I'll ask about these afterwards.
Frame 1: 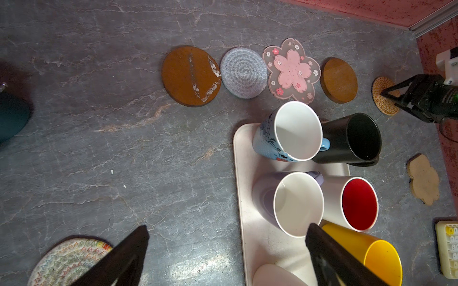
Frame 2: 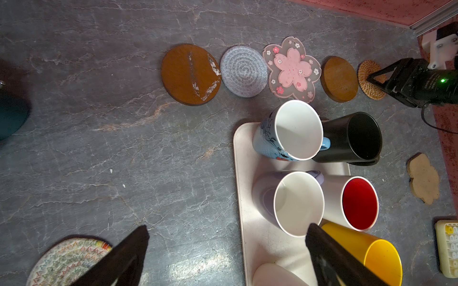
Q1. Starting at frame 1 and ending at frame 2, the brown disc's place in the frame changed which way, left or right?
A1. Right.

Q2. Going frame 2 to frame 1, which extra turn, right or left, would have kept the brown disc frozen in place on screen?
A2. Left.

